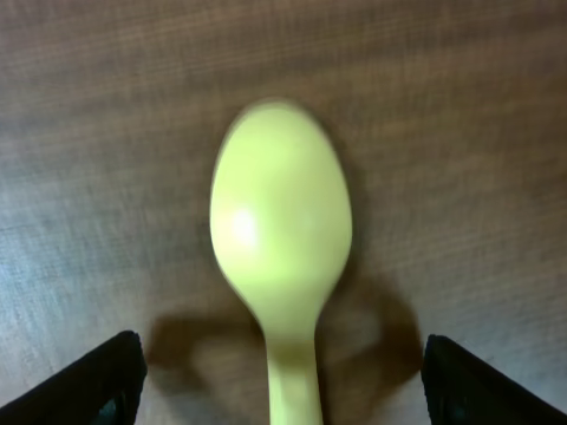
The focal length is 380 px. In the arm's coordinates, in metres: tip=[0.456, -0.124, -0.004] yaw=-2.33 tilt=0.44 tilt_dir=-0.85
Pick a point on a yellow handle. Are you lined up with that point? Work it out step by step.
Yellow handle: at (292, 367)
Spot straight below the gripper: (281, 350)
Offset right in the image ≈ 0.003 m
Offset up in the image ≈ -0.004 m
Image right, in the arm's axes = (cos(yaw), sin(yaw)) = (cos(-2.33), sin(-2.33)) = (-0.688, -0.725)
Image up, in the arm's axes = (-sin(yaw), cos(yaw)) = (0.725, -0.688)
Move = offset right × image right + offset up × image up = 0.003 × (-0.688, -0.725) + (-0.004) × (0.725, -0.688) = (-0.005, 0.001) m
New position = tip + move = (0.456, -0.124) + (-0.005, 0.001) = (0.451, -0.123) m
Length of the move = √((-0.005)² + 0.001²) = 0.005 m
Lined up (within 0.02 m)? 0.005 < 0.02, so yes
